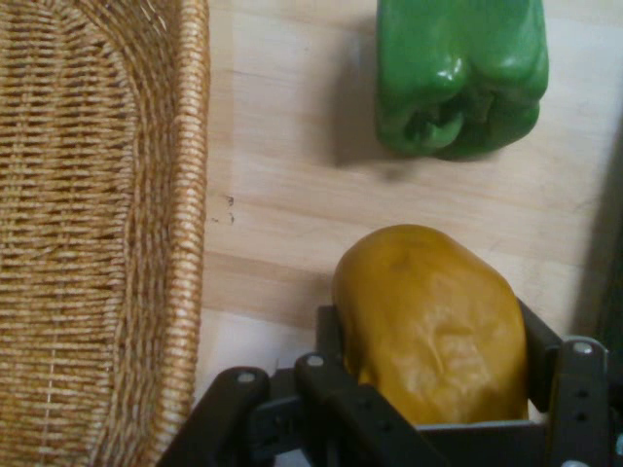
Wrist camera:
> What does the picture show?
A black gripper holds a rounded yellow-brown object over a light wooden surface, with a green pepper and a woven basket nearby.
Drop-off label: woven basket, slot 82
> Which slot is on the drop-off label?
Slot 82
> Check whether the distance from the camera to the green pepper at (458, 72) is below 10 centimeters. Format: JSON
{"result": false}
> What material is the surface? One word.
Wood
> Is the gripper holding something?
Yes, it is.
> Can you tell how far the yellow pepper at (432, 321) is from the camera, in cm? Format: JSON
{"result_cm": 15.1}
